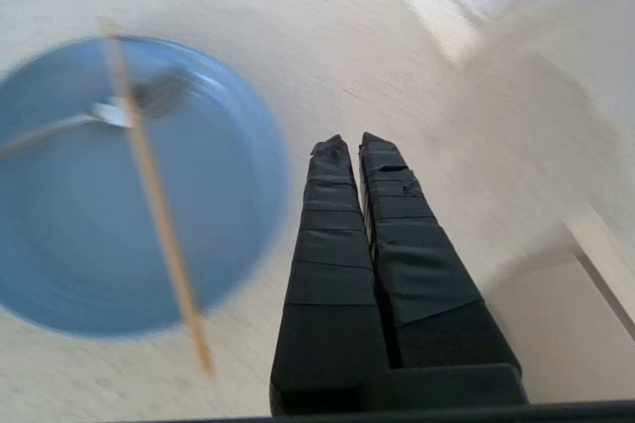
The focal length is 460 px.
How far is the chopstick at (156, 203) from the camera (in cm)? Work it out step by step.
True size ~ 27.8 cm
Opposite edges: (105, 18), (204, 372)
Size in pixels = sqrt((204 - 105)**2 + (372 - 18)**2) = 368 px
Depth = focal length * true size / size in pixels = 460 * 27.8 / 368 = 34.8 cm
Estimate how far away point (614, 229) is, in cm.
42.1
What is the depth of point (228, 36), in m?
0.39
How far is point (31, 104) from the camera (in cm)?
31.7
